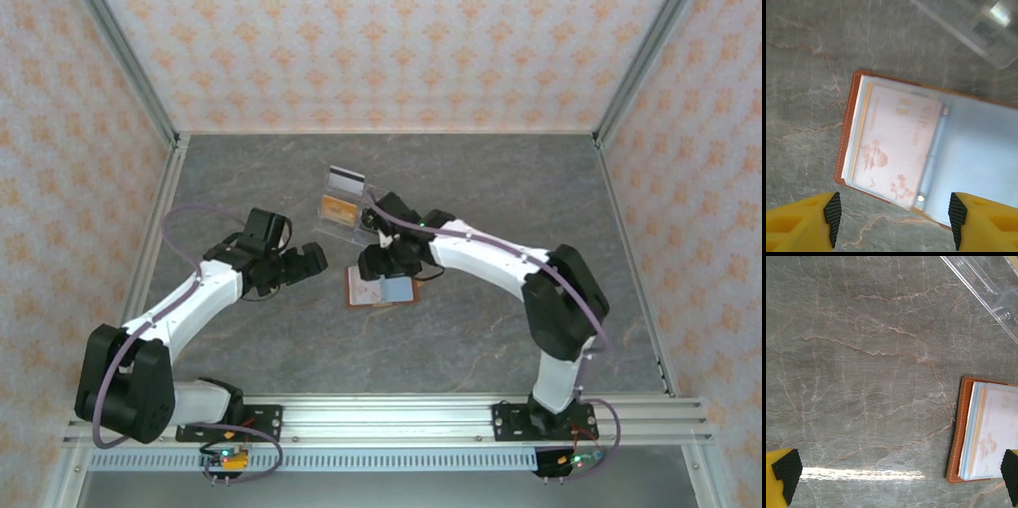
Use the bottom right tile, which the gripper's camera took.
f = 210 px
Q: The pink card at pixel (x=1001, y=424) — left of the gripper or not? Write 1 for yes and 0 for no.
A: 0
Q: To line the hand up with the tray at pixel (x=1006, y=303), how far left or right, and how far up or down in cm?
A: 10.5 centimetres right / 5.4 centimetres up
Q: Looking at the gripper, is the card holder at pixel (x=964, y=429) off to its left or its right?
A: Right
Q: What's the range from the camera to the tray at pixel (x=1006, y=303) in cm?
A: 20.5 centimetres
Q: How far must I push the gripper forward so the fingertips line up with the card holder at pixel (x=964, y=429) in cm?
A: 8.8 centimetres
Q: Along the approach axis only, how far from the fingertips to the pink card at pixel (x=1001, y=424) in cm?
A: 9.9 centimetres
